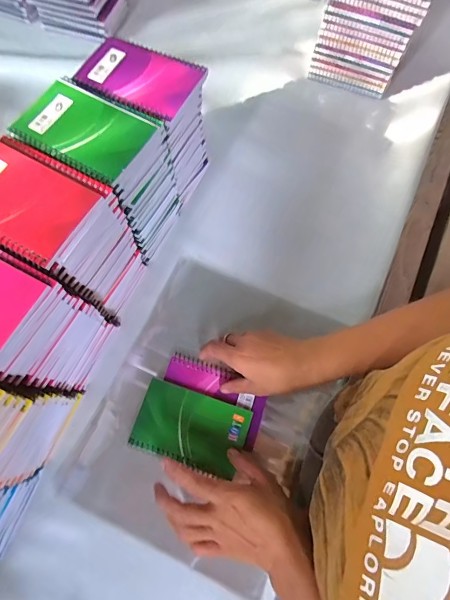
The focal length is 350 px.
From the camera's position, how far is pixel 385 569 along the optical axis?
19.2 centimetres

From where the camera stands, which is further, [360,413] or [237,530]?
[237,530]

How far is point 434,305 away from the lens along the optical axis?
32.5cm

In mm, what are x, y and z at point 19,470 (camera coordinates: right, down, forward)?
(-199, 165, 340)

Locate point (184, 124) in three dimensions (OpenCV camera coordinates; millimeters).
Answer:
(-49, -214, 428)

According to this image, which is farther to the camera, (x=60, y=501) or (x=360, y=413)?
(x=60, y=501)

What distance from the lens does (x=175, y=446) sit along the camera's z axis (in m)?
0.414

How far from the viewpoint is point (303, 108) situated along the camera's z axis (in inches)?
22.89

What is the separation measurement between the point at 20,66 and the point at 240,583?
2.774 ft

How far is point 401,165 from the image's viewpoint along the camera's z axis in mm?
555

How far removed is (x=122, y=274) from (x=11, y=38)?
557 millimetres

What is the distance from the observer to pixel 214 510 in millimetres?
345

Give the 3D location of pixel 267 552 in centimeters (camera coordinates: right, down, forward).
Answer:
(3.9, 23.4, 32.6)

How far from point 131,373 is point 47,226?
0.712ft

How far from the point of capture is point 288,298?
0.484 m

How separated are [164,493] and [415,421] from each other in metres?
0.261

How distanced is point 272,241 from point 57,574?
479 millimetres

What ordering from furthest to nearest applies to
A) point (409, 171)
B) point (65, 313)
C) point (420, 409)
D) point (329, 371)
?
1. point (409, 171)
2. point (329, 371)
3. point (65, 313)
4. point (420, 409)

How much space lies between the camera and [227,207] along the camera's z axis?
52.0cm

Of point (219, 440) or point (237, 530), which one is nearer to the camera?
point (237, 530)

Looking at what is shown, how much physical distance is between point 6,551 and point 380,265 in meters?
0.577

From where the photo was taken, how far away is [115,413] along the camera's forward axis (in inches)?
17.16

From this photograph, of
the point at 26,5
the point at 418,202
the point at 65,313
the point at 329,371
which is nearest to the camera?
the point at 65,313
